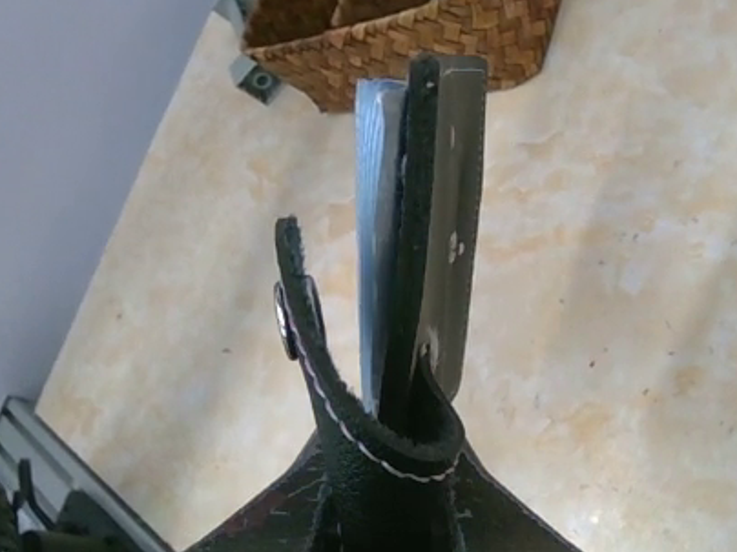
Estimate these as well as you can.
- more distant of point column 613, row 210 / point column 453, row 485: Point column 613, row 210
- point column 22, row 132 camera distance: 735 millimeters
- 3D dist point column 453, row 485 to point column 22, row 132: 730 millimeters
